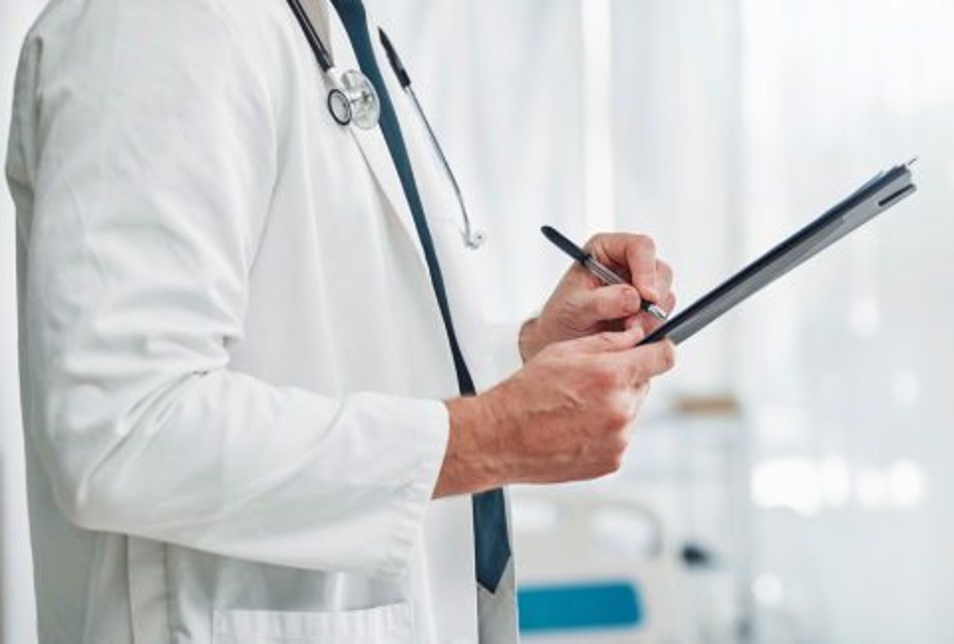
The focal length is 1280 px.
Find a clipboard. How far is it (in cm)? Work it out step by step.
Pixel: (792, 253)
Edges: (638, 344), (915, 160)
Size in pixels = sqrt((915 - 638)^2 + (344 - 160)^2) = 333 px
Physical size: about 22.5 cm
Distance from the camera = focal length * physical size / size in pixels = 1280 * 22.5 / 333 = 86.5 cm
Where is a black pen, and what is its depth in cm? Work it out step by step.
Pixel: (597, 269)
Edges: (543, 227), (664, 319)
Size in pixels = sqrt((664 - 543)^2 + (319 - 227)^2) = 152 px
Physical size: about 12.8 cm
Distance from the camera = focal length * physical size / size in pixels = 1280 * 12.8 / 152 = 107.8 cm
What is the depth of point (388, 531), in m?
0.795
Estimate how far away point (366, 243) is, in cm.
88.0
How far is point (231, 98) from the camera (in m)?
0.784
